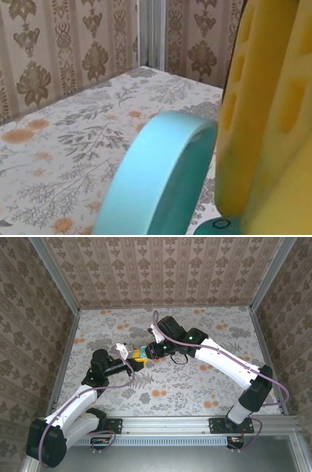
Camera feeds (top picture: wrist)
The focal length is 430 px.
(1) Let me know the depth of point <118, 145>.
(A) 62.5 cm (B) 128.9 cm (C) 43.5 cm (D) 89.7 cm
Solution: A
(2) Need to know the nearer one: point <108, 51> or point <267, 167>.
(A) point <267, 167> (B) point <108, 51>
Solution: A
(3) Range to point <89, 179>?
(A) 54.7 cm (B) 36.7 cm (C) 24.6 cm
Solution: A
